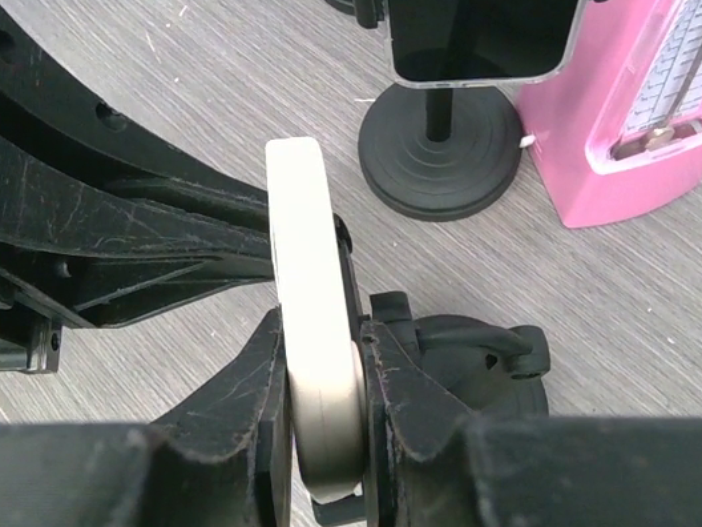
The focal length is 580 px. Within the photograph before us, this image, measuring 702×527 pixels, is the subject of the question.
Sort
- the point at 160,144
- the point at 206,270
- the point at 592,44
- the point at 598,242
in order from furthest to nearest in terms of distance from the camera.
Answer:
1. the point at 598,242
2. the point at 592,44
3. the point at 206,270
4. the point at 160,144

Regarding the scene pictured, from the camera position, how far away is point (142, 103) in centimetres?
45.6

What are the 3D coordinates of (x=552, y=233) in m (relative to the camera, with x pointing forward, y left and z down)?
(0.378, -0.132, -0.020)

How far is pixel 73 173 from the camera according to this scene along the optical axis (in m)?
0.16

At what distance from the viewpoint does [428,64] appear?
0.792 ft

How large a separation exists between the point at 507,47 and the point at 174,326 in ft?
0.92

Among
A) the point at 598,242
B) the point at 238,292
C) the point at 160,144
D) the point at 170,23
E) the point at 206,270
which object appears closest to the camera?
the point at 160,144

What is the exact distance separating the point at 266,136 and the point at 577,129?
0.22 m

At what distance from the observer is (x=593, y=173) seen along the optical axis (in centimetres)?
32.1

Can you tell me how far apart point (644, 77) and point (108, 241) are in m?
0.25

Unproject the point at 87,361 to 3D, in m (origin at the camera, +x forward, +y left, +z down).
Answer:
(0.400, 0.185, 0.069)

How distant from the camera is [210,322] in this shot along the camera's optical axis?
0.40 meters

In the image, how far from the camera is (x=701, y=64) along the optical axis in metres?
0.27

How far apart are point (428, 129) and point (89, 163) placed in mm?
260

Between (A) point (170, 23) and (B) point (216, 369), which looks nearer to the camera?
(B) point (216, 369)

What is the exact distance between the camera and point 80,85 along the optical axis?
153 millimetres

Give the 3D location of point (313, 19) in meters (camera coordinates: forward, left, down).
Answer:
(0.455, 0.030, -0.194)

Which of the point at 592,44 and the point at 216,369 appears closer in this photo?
the point at 592,44

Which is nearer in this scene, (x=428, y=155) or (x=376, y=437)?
(x=376, y=437)

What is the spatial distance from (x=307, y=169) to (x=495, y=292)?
0.905ft

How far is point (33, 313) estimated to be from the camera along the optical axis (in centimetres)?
18.3

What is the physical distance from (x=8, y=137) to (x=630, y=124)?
0.946 ft

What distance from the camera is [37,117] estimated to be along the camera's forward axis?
13.7 cm
